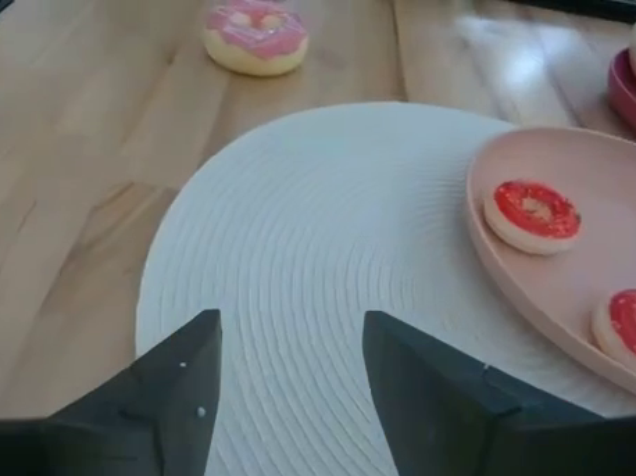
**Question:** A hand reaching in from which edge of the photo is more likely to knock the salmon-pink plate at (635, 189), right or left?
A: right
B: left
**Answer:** A

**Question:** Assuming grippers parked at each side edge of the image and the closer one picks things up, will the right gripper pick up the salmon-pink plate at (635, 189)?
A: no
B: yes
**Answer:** B

